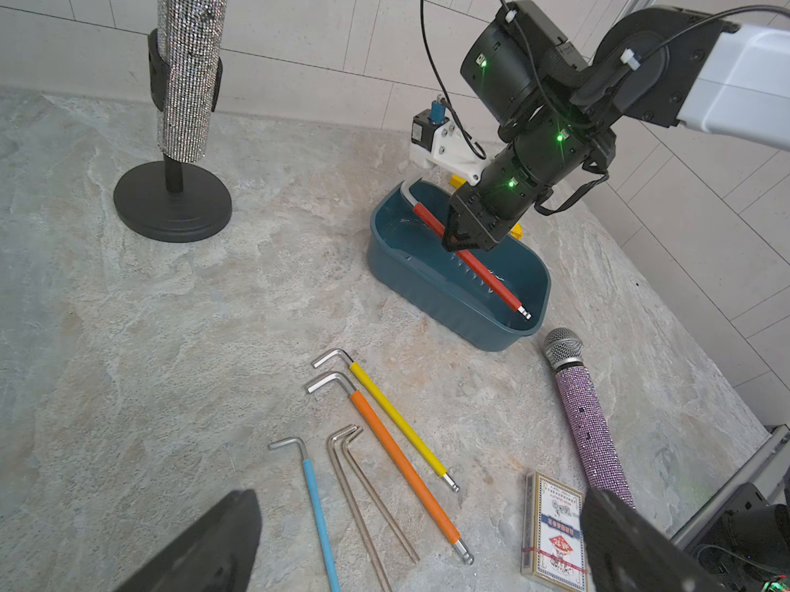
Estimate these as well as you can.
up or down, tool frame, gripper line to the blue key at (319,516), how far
18.8 cm down
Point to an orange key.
(401,462)
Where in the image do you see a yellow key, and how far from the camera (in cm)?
(397,421), 35.0 cm
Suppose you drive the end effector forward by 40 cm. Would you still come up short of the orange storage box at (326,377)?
not in view
